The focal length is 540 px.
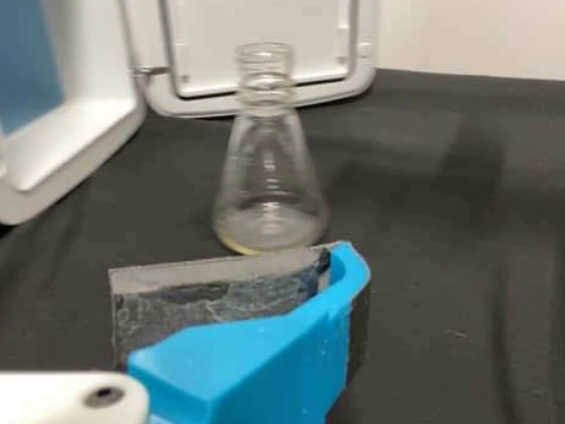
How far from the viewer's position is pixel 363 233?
0.40m

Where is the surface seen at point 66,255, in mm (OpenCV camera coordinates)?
(-151, 30, 384)

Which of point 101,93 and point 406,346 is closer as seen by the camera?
point 406,346

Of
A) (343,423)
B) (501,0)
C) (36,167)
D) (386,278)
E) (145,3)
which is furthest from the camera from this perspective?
(501,0)

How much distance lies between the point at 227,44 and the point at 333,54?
4.96 inches

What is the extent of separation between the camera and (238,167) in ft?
1.17

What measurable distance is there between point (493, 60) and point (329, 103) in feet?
0.74

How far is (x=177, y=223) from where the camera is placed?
0.42 m

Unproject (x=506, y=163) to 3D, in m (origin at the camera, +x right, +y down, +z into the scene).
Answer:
(0.198, -0.043, 0.492)

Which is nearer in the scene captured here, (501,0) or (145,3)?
(145,3)

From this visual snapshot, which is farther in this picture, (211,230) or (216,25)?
(216,25)

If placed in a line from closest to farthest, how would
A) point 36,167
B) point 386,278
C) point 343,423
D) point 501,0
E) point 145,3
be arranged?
point 343,423, point 386,278, point 36,167, point 145,3, point 501,0

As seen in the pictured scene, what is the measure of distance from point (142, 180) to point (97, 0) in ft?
0.65

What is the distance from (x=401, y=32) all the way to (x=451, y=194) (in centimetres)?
36.0

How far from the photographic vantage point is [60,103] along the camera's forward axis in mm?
584

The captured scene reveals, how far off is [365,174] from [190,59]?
0.25 m

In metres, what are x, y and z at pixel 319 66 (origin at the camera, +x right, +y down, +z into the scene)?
(0.043, -0.170, 0.641)

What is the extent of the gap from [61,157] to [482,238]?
34.4cm

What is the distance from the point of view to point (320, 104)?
65.3 cm

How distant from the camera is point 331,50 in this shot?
63.6cm

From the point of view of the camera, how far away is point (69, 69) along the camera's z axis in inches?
22.80

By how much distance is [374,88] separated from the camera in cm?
69.1

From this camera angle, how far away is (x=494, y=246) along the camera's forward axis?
0.38 m
